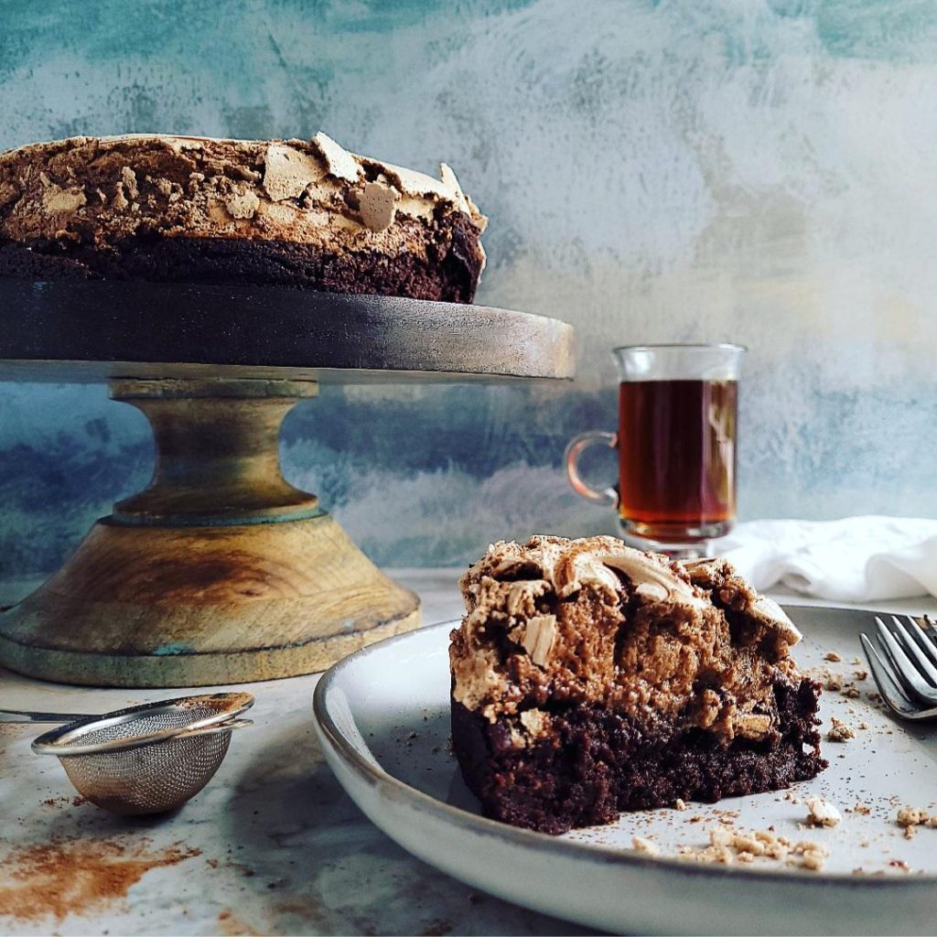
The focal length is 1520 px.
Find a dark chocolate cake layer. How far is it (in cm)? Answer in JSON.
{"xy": [626, 764], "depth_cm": 43.3}
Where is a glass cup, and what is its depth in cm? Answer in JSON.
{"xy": [671, 446], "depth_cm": 74.0}
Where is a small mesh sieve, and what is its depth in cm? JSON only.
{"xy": [147, 751], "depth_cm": 41.8}
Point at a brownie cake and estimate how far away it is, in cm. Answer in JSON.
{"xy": [621, 683], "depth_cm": 43.7}
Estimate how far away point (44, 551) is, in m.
0.819
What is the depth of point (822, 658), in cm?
56.5
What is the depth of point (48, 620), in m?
0.590
